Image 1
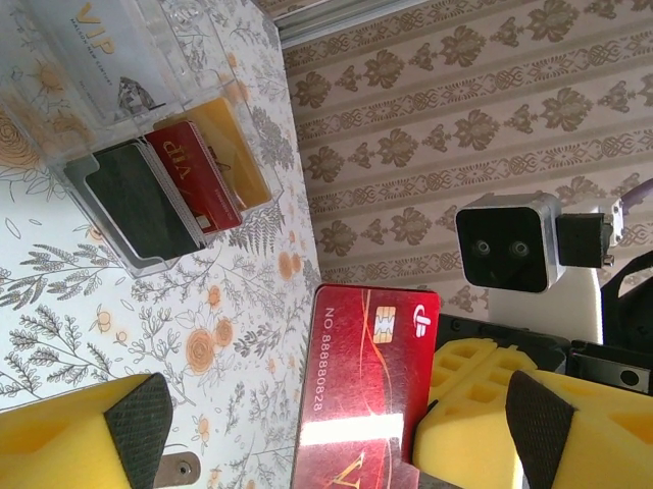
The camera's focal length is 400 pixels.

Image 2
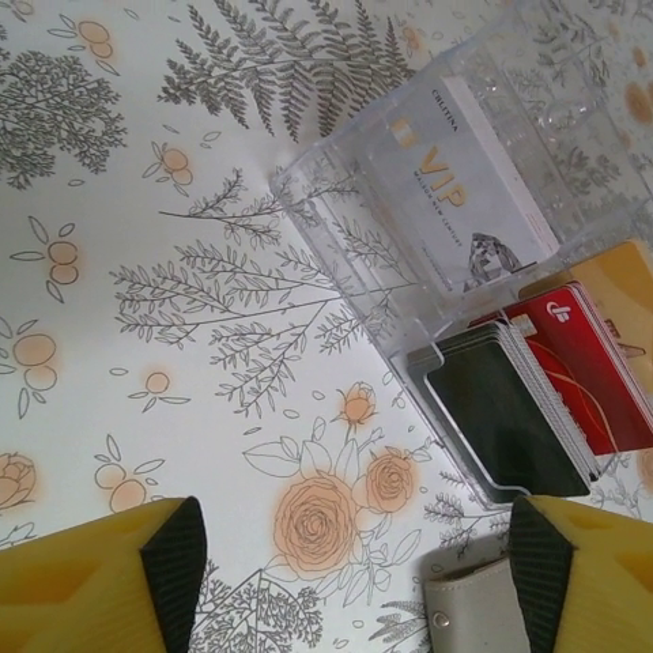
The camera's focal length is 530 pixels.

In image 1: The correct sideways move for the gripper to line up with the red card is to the left.
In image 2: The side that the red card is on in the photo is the right.
